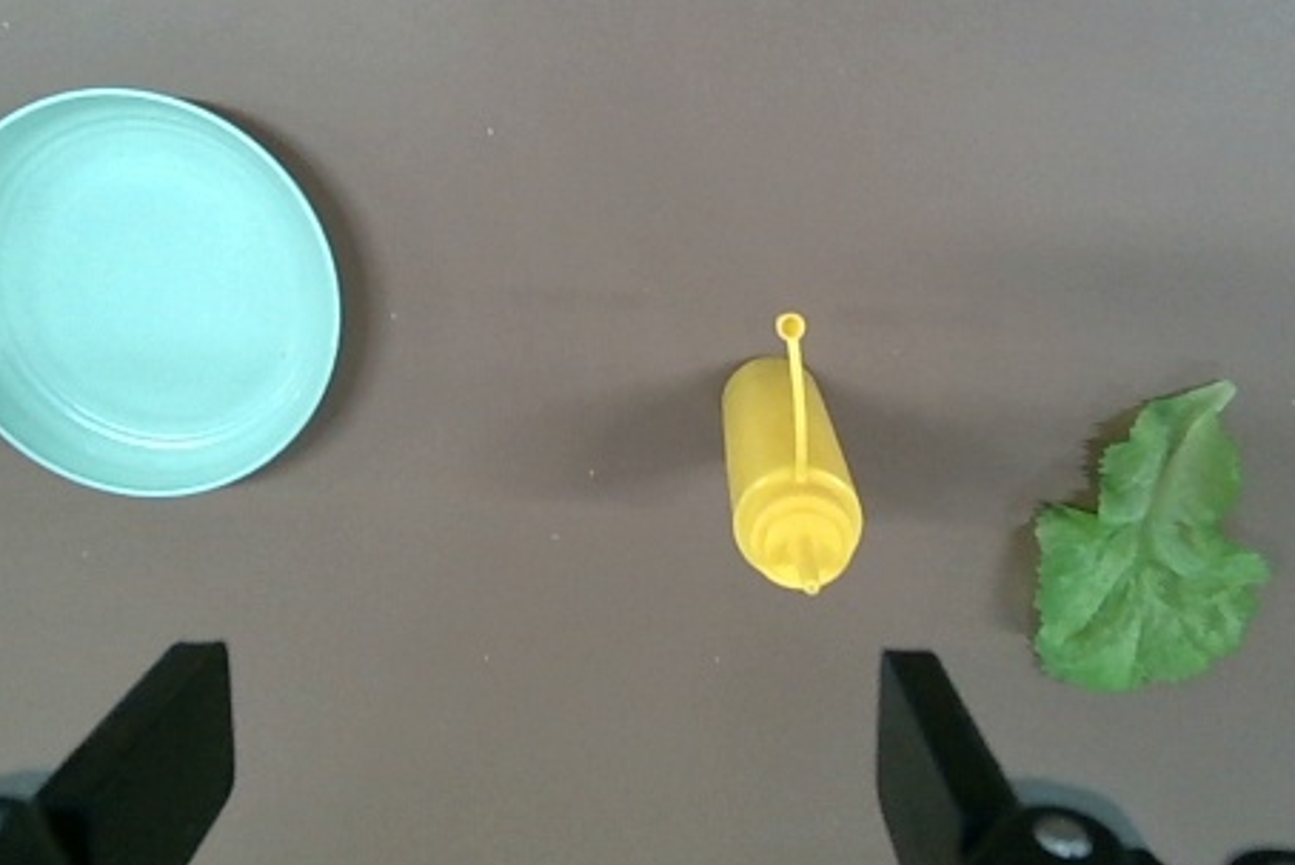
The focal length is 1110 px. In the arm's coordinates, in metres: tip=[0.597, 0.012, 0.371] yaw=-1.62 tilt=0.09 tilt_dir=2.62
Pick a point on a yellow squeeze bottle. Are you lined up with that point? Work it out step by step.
Yellow squeeze bottle: pixel (797, 518)
Where the gripper would land: (638, 246)
Gap right in the image ≈ 0.060 m
Gap up in the image ≈ -0.073 m
Image right, in the arm's axes = (cos(yaw), sin(yaw)) = (cos(-1.62), sin(-1.62)) = (-0.049, -0.999)
Image up, in the arm's axes = (-sin(yaw), cos(yaw)) = (0.999, -0.049)
Move = gap right × image right + gap up × image up = 0.060 × (-0.049, -0.999) + (-0.073) × (0.999, -0.049) = (-0.076, -0.056) m
Target = tip + move = (0.597, 0.012) + (-0.076, -0.056) = (0.521, -0.044) m
Length of the move = √((-0.076)² + (-0.056)²) = 0.094 m
Lined up (within 0.02 m)? 0.094 ≥ 0.02, so no
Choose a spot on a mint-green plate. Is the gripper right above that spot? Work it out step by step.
Mint-green plate: pixel (132, 284)
Where the gripper would land: (638, 246)
Gap right in the image ≈ -0.248 m
Gap up in the image ≈ -0.016 m
Image right, in the arm's axes = (cos(yaw), sin(yaw)) = (cos(-1.62), sin(-1.62)) = (-0.049, -0.999)
Image up, in the arm's axes = (-sin(yaw), cos(yaw)) = (0.999, -0.049)
Move = gap right × image right + gap up × image up = -0.248 × (-0.049, -0.999) + (-0.016) × (0.999, -0.049) = (-0.004, 0.249) m
Target = tip + move = (0.597, 0.012) + (-0.004, 0.249) = (0.593, 0.261) m
Length of the move = √((-0.004)² + 0.249²) = 0.249 m
Lined up (within 0.02 m)? 0.249 ≥ 0.02, so no
